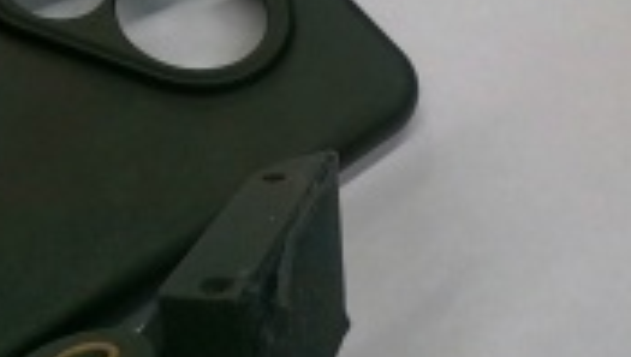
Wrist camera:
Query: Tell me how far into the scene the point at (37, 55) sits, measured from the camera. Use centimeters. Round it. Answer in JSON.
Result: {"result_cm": 16}
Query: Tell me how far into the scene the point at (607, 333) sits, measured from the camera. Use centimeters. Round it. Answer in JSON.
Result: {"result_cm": 16}
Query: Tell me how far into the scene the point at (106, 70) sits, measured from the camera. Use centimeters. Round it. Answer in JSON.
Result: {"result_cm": 16}
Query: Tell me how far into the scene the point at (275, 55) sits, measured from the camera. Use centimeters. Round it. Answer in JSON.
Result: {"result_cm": 16}
